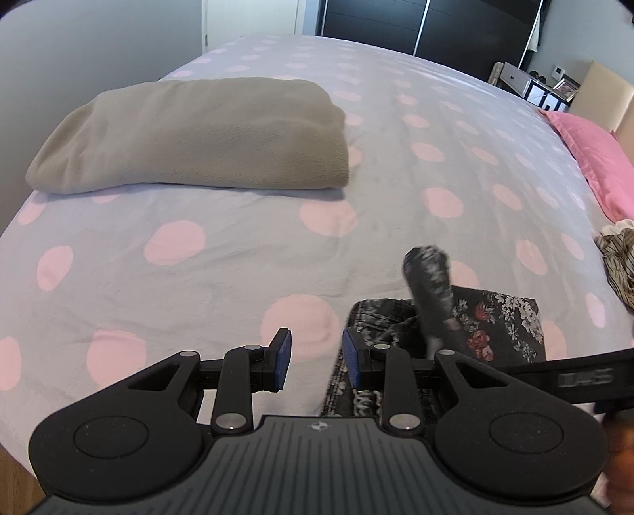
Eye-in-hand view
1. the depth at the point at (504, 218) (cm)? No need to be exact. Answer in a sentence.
From where the picture was taken, the point at (504, 218) is about 46 cm away.
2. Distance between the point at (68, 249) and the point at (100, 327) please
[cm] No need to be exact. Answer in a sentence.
The direct distance between the point at (68, 249) and the point at (100, 327) works out to 13 cm.
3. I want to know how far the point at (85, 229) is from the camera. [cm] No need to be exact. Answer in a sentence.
In this image, the depth of the point at (85, 229) is roughly 31 cm.
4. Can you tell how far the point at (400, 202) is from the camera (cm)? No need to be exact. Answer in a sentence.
From the viewpoint of this photo, the point at (400, 202) is 43 cm away.
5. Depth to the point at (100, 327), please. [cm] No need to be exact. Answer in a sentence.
Along the camera's viewing axis, the point at (100, 327) is 26 cm out.
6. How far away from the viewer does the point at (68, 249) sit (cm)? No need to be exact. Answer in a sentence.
The range from the camera to the point at (68, 249) is 29 cm.
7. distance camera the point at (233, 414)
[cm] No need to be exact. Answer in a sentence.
The estimated depth of the point at (233, 414) from the camera is 6 cm.
